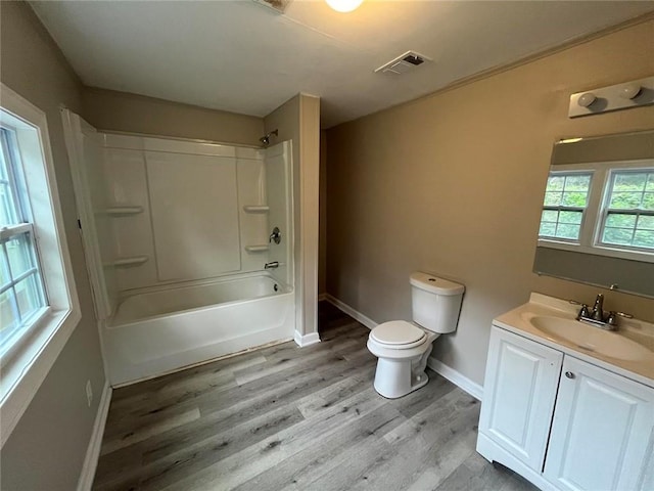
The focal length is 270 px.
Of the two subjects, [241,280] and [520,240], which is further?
[241,280]

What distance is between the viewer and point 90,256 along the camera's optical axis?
71.6 inches

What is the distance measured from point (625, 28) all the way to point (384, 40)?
112cm

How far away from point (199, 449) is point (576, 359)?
2.02 meters

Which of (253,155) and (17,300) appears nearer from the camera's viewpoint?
(17,300)

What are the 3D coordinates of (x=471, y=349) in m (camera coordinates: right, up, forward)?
(1.10, -0.79, 2.07)

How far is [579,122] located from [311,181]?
1.82m

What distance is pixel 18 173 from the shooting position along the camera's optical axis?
48.3 inches

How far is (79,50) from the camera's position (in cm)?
162

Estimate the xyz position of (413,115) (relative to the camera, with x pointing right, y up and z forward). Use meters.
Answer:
(0.74, 1.12, 2.32)

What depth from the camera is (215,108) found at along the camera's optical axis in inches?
108

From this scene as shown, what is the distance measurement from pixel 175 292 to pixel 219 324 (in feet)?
2.51

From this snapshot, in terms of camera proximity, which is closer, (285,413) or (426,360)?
(285,413)

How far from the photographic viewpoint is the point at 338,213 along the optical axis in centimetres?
342

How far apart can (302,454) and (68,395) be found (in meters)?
1.23

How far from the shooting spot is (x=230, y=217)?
119 inches

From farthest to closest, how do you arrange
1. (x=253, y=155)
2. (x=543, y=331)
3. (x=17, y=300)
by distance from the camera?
(x=253, y=155)
(x=543, y=331)
(x=17, y=300)

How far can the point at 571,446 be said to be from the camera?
1.23 meters

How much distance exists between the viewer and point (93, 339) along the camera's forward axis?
5.91 ft

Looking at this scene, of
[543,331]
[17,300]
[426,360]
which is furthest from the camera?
[426,360]

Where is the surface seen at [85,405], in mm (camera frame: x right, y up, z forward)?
(-1342, -888, 1505)

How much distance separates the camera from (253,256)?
3256 millimetres

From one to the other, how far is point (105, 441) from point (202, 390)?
1.93ft
